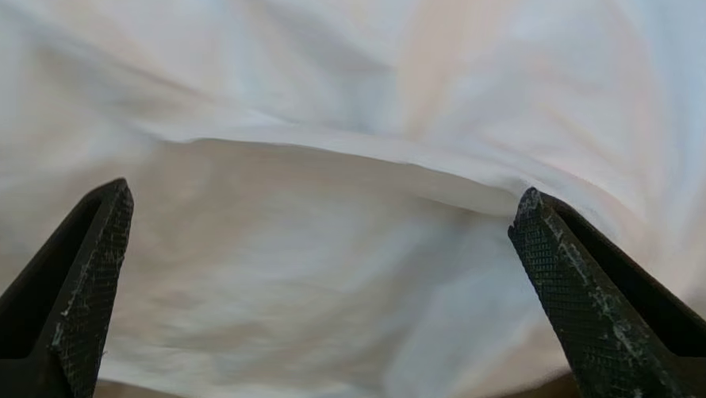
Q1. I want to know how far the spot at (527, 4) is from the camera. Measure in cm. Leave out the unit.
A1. 27.1

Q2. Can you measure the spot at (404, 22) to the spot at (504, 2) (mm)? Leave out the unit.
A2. 58

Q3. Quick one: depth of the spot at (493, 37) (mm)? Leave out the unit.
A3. 264

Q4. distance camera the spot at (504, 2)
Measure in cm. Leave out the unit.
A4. 26.9

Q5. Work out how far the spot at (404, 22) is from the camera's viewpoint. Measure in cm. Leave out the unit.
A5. 24.6

